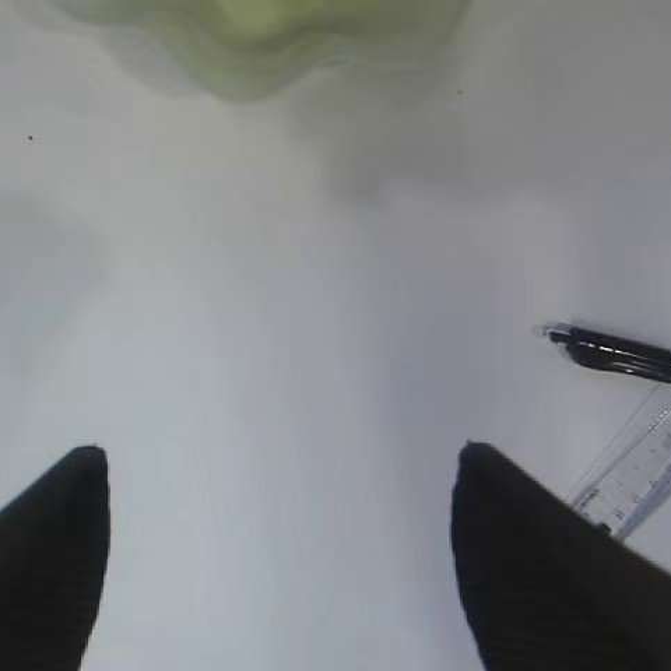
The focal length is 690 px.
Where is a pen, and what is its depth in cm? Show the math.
Position in the image: (594, 350)
Opposite edges: (621, 373), (629, 340)
Span in the image = √((629 - 621)² + (373 - 340)²) = 34 px
Physical span ≈ 1.5 cm
Depth = focal length × physical span / span in the image = 690 × 1.5 / 34 = 30.4 cm
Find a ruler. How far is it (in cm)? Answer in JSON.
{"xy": [668, 450], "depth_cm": 30.7}
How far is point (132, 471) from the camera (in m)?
0.31
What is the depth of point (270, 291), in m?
0.31
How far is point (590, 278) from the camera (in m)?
0.31
